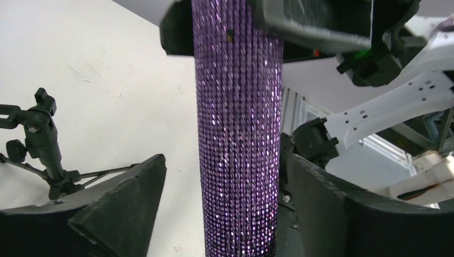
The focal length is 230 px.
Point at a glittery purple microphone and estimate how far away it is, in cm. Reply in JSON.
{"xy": [239, 55], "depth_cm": 8.7}
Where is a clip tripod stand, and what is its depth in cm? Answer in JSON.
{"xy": [33, 118], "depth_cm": 18.7}
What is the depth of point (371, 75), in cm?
24.5
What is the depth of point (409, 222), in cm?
5.0
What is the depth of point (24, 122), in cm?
18.7
